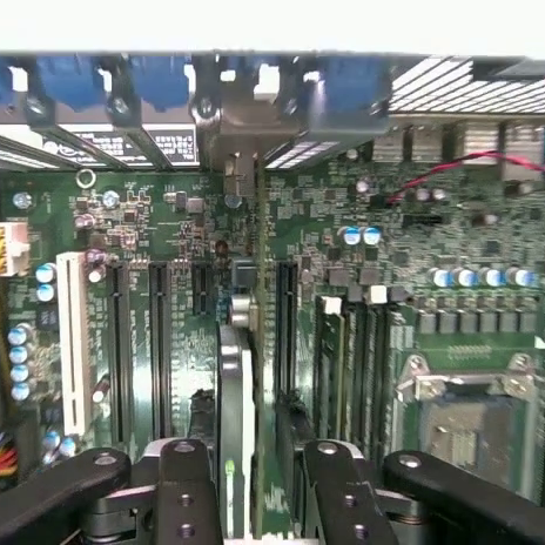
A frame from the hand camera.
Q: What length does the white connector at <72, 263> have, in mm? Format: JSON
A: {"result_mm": 87}
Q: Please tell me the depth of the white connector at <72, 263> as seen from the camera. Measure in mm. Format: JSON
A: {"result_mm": 209}
